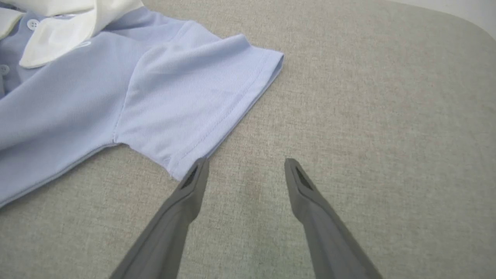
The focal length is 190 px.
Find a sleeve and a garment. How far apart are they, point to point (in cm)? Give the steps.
Sleeve: at (204, 74), depth: about 17.8 cm
Garment: at (154, 88), depth: about 16.6 cm
Difference across the image: about 4.4 cm
Depth difference = 17.8 - 16.6 = 1.2 cm
Distance = sqrt(difference across the image^2 + depth difference^2) = sqrt(4.4^2 + 1.2^2) = 4.6 cm
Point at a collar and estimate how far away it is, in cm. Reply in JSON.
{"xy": [59, 34], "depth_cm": 18.7}
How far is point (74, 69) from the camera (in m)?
0.153
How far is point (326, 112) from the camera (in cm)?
17.2
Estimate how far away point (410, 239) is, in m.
0.135
